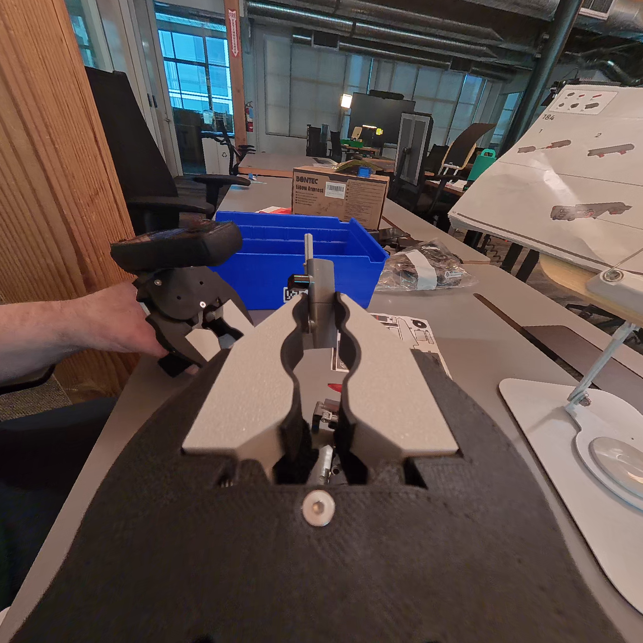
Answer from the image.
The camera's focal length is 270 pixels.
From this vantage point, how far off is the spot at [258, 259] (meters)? Around 0.379m.
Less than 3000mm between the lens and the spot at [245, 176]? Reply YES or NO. YES
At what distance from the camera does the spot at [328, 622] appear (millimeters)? 38mm or so.
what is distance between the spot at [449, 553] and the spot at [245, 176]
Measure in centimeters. approx 172.9cm
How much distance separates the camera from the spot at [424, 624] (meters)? 0.038m, roughly.
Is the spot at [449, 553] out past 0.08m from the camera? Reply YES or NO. NO
